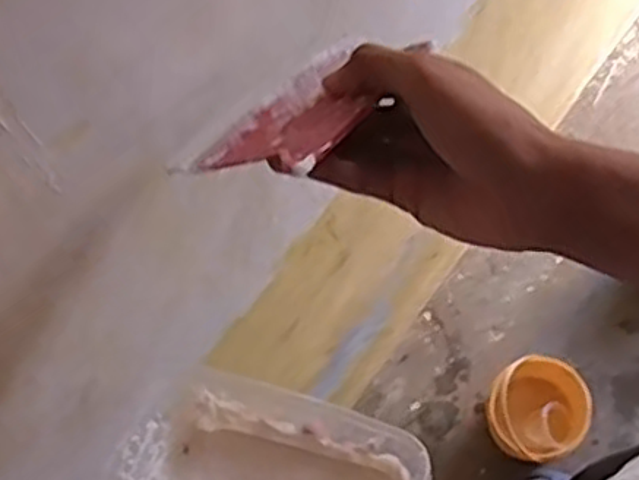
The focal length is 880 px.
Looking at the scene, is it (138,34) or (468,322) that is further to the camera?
(468,322)

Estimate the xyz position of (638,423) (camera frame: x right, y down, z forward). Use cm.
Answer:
(53.7, 30.9, 143.2)

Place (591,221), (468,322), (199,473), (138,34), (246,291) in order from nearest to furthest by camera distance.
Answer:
(591,221) → (138,34) → (199,473) → (246,291) → (468,322)

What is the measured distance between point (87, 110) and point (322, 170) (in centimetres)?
11.3

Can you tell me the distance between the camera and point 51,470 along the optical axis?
0.636 metres

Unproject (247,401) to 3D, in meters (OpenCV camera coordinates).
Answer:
(-0.043, 0.098, 0.535)

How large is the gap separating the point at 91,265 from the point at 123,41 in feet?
0.500

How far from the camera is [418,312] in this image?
1549 mm

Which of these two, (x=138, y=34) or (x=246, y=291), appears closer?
(x=138, y=34)

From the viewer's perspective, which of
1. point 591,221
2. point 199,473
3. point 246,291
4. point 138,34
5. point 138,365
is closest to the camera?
point 591,221

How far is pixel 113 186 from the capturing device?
0.494 m

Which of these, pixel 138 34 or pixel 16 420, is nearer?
pixel 138 34

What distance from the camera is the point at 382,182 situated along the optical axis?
43.3 centimetres

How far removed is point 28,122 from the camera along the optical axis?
1.331ft

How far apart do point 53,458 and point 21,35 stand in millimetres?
350

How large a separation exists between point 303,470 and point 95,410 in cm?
18.3

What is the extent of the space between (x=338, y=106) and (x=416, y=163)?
0.160 ft

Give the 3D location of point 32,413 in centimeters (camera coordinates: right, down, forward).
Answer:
(-17.6, 10.8, 56.2)

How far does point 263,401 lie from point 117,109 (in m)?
0.193

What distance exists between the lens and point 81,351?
57.4cm

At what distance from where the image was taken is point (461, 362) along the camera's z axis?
1.529 metres

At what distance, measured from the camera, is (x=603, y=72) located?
1648mm

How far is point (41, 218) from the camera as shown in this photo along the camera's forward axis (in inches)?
17.92
